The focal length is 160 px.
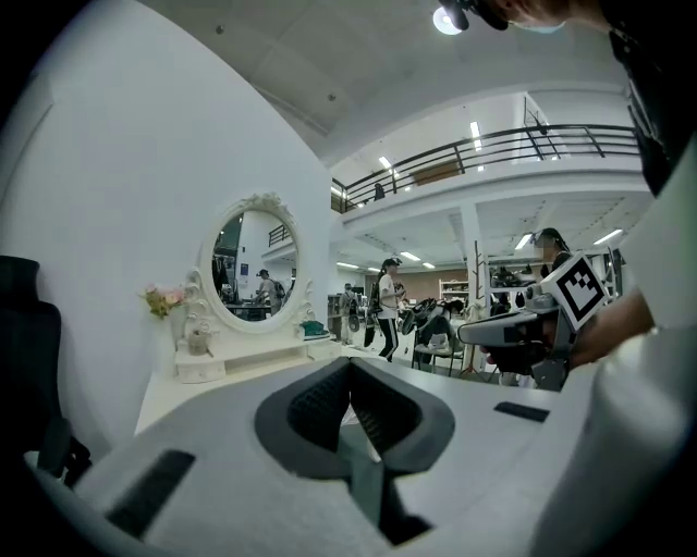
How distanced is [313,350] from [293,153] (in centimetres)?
123.3

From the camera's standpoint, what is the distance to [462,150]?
83.20 inches

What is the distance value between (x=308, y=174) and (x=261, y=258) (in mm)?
688

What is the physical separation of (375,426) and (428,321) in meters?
2.40

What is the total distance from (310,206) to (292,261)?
0.40 meters

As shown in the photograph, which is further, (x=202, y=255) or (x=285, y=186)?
(x=285, y=186)

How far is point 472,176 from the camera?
1.87 metres

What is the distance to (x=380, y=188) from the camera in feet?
10.96

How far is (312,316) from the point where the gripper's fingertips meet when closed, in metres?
0.89

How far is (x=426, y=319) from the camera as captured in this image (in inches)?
94.90

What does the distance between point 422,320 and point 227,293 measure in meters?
2.59

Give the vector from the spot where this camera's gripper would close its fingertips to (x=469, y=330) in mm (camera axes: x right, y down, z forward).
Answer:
(150, 16, 71)

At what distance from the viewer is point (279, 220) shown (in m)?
0.86

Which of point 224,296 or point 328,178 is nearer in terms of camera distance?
point 224,296

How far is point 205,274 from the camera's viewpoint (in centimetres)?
55.1

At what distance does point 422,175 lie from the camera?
275.5cm

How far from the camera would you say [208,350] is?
51.3cm

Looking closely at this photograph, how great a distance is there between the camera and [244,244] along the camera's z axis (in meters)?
0.73

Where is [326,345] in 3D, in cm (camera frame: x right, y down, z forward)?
(-12.2, 37.7, 85.8)

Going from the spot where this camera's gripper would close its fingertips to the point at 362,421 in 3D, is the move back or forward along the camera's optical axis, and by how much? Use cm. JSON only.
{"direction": "back", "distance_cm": 2.5}

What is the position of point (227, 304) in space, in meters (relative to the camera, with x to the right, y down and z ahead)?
(-0.550, 0.124, 0.642)

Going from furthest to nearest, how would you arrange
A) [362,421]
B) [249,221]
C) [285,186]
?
[285,186] > [249,221] > [362,421]

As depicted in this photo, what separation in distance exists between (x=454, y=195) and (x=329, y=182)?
206.8 cm

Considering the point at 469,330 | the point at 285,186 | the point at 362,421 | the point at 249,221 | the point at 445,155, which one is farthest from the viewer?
the point at 445,155

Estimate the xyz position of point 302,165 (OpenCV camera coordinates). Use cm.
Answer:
(-31.9, -76.8, 98.7)

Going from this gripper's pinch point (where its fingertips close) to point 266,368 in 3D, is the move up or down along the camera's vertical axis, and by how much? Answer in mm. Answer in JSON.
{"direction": "down", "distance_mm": 356}

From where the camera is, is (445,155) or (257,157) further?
(445,155)
